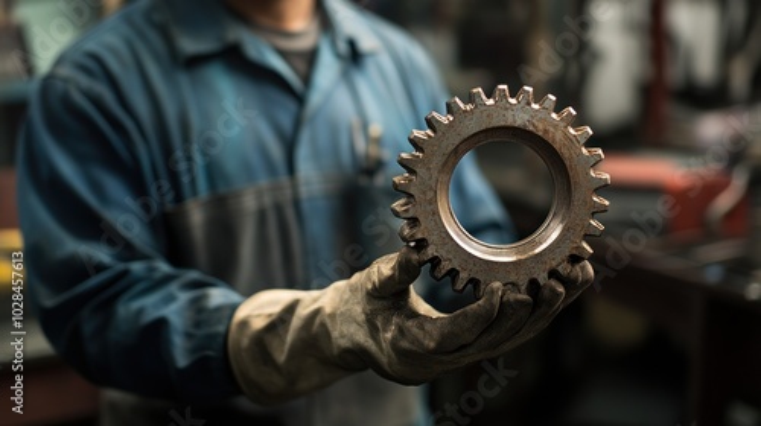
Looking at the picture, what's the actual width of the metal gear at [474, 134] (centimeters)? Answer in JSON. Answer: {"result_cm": 14.5}
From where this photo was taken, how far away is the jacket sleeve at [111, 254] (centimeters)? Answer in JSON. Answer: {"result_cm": 125.4}
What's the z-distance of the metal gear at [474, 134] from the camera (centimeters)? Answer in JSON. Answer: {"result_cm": 99.7}
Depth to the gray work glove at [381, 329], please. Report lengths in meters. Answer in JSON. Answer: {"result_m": 1.064}
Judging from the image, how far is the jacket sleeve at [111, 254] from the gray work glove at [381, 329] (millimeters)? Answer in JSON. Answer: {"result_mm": 303}
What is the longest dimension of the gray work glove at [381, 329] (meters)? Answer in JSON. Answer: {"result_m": 0.272}
